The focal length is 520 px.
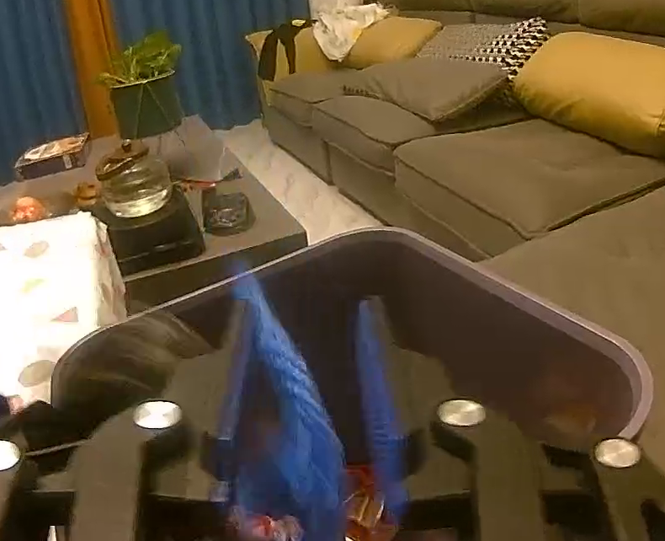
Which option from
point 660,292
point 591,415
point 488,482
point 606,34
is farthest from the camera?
point 606,34

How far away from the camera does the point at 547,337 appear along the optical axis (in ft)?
0.741

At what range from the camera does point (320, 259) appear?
1.075 feet

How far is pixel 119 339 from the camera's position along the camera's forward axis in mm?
282

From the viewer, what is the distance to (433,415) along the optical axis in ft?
0.274

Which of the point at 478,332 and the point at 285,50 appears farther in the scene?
the point at 285,50

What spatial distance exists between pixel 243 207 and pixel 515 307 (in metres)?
0.874

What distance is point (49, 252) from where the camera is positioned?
48.6 cm

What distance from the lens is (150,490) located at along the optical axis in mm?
69

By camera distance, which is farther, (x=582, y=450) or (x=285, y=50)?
(x=285, y=50)

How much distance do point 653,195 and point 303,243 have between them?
0.753 metres

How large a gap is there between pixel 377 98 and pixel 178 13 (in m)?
1.752

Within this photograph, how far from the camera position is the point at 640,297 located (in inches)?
27.04

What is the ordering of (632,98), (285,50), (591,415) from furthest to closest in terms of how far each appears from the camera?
(285,50)
(632,98)
(591,415)

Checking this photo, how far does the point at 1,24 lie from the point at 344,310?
314.5cm

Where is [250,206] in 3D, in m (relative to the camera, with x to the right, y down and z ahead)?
(-0.178, -0.137, 1.118)

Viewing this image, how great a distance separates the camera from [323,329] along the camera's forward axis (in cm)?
34.2

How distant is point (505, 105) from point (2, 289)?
5.114 feet

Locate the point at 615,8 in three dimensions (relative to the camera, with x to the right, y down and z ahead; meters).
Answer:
(0.941, -0.805, 1.348)

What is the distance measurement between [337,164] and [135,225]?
1.159m

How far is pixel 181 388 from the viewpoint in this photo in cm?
9.4

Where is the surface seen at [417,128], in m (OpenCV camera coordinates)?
(0.261, -0.426, 1.530)

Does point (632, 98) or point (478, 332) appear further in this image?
point (632, 98)
